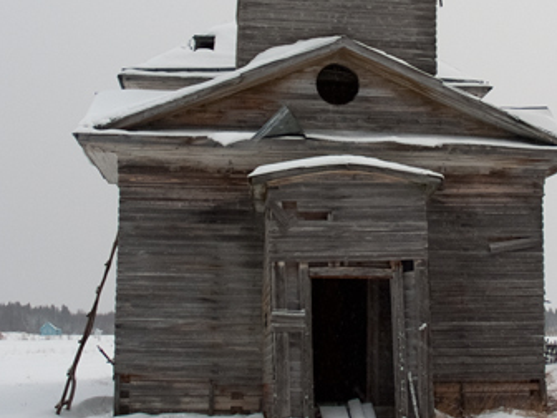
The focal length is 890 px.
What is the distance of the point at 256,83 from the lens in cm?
1395

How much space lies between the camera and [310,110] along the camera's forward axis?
14.1 m

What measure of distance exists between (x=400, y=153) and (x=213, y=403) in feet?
15.2

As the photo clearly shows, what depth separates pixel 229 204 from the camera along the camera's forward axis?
13.8 metres

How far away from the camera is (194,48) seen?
724 inches

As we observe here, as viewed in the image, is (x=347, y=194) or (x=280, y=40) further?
(x=280, y=40)

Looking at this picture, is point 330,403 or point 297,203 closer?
point 297,203

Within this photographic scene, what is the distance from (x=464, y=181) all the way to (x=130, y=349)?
5.76 m

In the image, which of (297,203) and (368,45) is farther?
(368,45)

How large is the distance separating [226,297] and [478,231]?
4135 millimetres

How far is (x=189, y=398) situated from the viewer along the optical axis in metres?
13.6

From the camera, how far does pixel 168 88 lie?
648 inches

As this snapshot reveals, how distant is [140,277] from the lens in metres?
13.7

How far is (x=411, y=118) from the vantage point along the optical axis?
1418 centimetres

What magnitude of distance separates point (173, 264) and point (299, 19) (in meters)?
4.66

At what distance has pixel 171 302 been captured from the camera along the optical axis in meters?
13.7

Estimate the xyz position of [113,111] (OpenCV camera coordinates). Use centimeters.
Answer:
(-249, -148, 1376)

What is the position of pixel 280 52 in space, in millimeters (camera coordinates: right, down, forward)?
(32, -2526, 14343)

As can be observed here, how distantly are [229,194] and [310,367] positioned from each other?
3.07 m

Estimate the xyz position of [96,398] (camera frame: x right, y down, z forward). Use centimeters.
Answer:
(-285, 298, 1490)

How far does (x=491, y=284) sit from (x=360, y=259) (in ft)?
9.48
